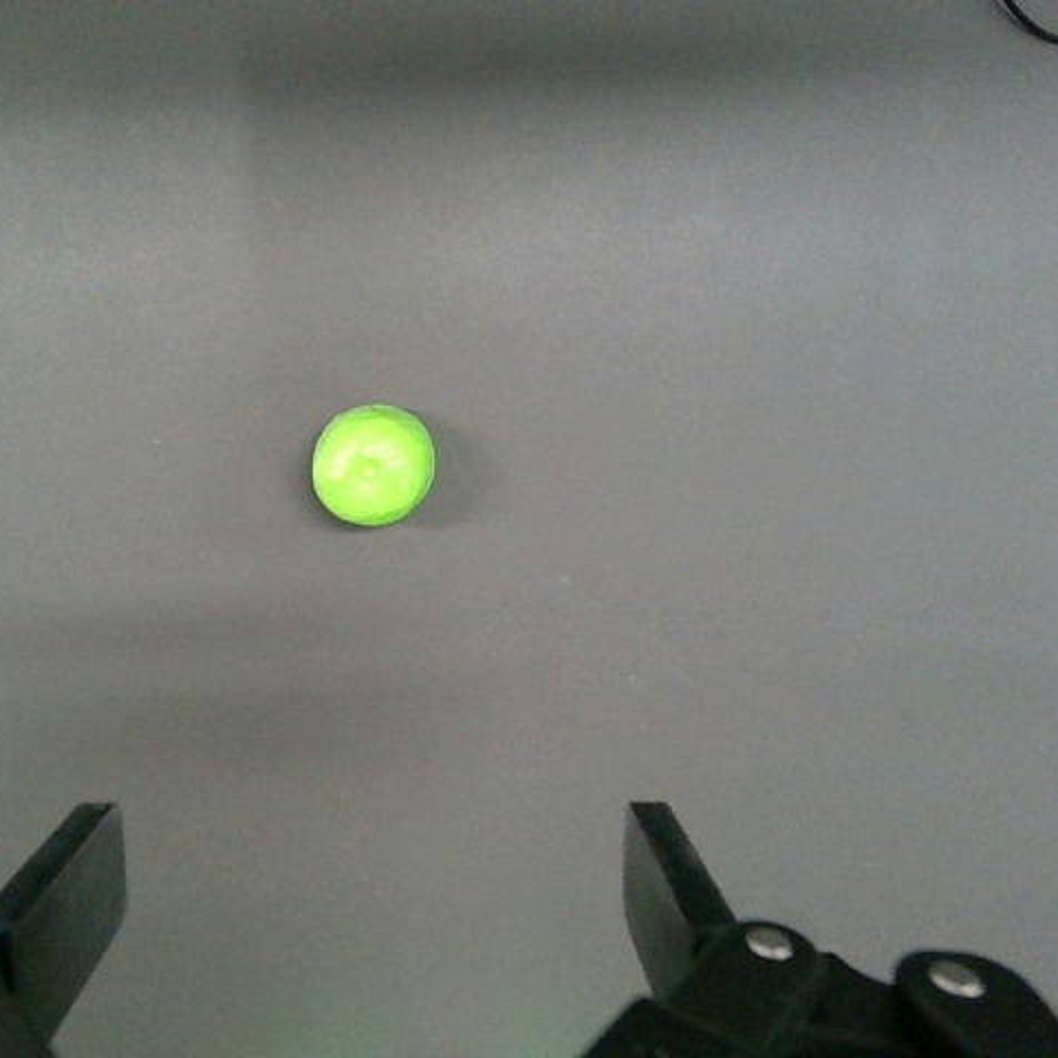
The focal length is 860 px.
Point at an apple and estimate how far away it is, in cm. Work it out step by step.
Position in the image: (375, 463)
Edges: (311, 466), (435, 466)
Size in the image = 435 - 311 = 124 px
True size ≈ 7.6 cm
Distance = focal length * true size / size in the image = 860 * 7.6 / 124 = 52.7 cm
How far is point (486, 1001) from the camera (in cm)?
65.9
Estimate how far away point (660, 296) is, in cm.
54.8
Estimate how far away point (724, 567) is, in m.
0.584
